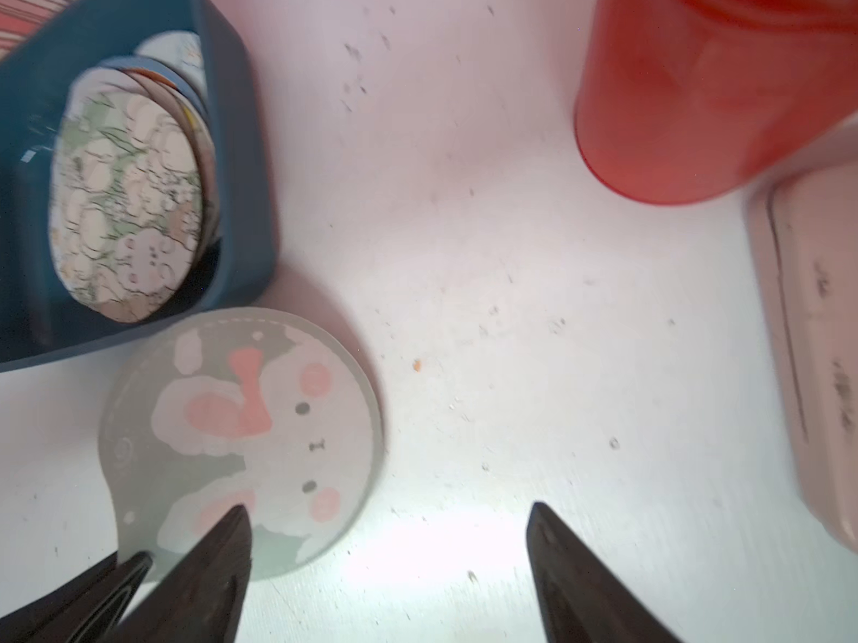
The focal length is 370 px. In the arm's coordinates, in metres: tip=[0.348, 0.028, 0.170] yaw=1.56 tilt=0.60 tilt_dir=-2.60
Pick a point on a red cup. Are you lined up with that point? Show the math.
Red cup: at (722, 76)
Where the gripper would land, going straight down: (473, 406)
Offset right in the image ≈ 0.086 m
Offset up in the image ≈ 0.117 m
Image right, in the arm's axes = (cos(yaw), sin(yaw)) = (cos(1.56), sin(1.56)) = (0.011, 1.000)
Image up, in the arm's axes = (-sin(yaw), cos(yaw)) = (-1.000, 0.011)
Move = offset right × image right + offset up × image up = 0.086 × (0.011, 1.000) + 0.117 × (-1.000, 0.011) = (-0.116, 0.087) m
New position = tip + move = (0.348, 0.028) + (-0.116, 0.087) = (0.232, 0.115) m
Length of the move = √((-0.116)² + 0.087²) = 0.145 m
Lined up (within 0.02 m)? 0.145 ≥ 0.02, so no
